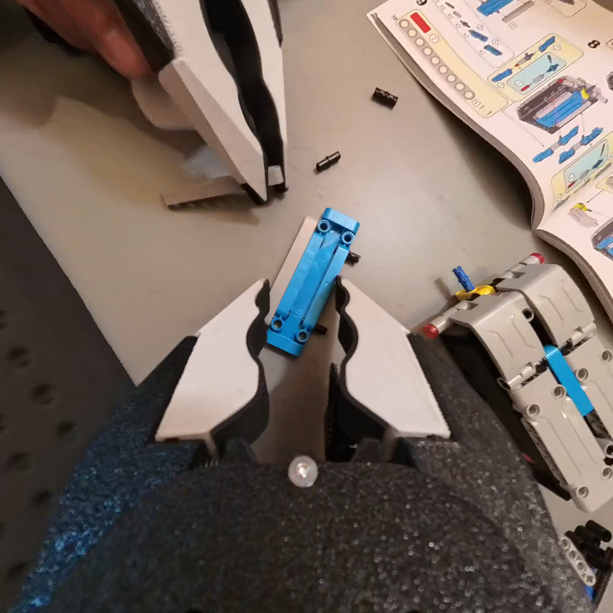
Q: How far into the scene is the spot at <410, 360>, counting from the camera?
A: 3.2in
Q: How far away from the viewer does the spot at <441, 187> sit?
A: 6.7in
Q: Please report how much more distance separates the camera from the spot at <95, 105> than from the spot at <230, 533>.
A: 4.4in
